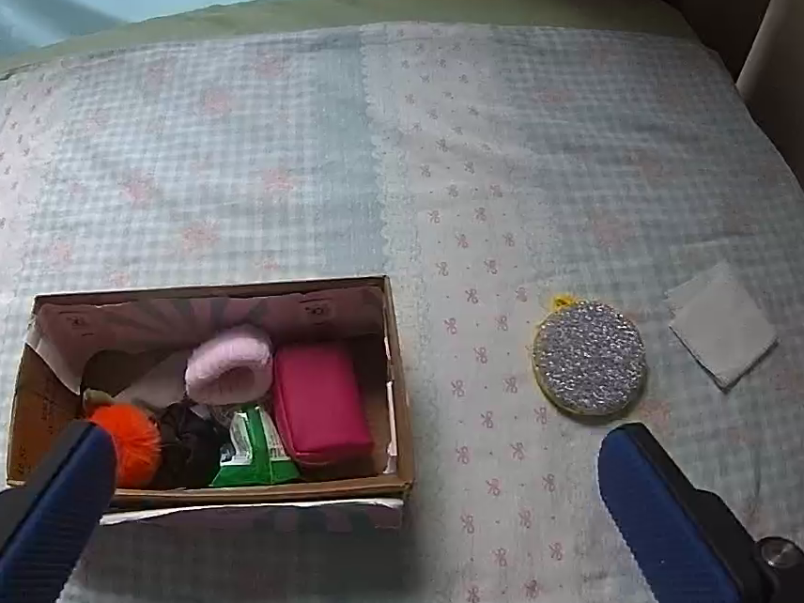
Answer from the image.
> Answer up or down. In the frame, which way is the round glitter sponge from the green wipes pack?
Up.
> Horizontal direction for moving the round glitter sponge to the green wipes pack? (left/right)
Left.
> Is the magenta pouch narrow enough to be grasped by fingers that can open only to 4.5 centimeters? Yes or no?
No.
> In the wrist camera image, does the round glitter sponge need to be moved right or left to be at the orange pompom?
Left.
